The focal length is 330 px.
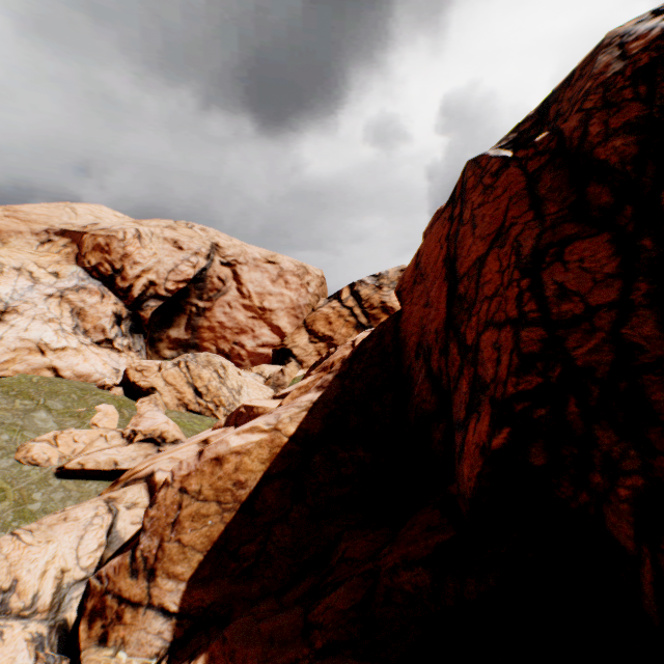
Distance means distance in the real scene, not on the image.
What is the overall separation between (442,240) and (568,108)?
180 inches

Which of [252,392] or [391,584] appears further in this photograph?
[252,392]

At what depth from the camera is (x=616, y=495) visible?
4.88 m

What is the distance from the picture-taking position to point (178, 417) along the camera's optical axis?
23.8 metres

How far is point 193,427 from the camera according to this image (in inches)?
906

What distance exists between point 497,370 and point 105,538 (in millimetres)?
13556

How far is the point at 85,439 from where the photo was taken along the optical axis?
18656 mm

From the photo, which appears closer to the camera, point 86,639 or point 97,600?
point 86,639

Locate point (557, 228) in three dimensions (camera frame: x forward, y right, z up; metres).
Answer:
(7.01, 4.77, 2.18)

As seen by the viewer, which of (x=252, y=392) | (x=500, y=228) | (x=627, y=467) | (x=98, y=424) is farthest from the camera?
(x=252, y=392)

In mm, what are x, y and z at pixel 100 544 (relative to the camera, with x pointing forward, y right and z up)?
(11133, -7776, -7115)

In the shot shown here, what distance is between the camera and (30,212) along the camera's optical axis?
3866 cm

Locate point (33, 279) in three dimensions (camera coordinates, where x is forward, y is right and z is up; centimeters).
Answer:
(2973, -2671, 469)

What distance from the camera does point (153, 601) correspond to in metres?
9.05

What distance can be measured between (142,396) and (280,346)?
57.4 ft

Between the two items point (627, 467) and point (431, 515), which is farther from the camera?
point (431, 515)

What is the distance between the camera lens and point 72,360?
27.8 metres

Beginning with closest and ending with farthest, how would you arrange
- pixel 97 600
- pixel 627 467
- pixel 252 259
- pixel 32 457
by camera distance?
pixel 627 467 < pixel 97 600 < pixel 32 457 < pixel 252 259

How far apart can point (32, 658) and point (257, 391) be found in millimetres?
22448

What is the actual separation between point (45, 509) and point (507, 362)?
19.1m

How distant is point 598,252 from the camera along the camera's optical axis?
6273 millimetres

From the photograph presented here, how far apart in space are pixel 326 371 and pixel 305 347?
843 inches

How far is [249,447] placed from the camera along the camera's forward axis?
11336mm
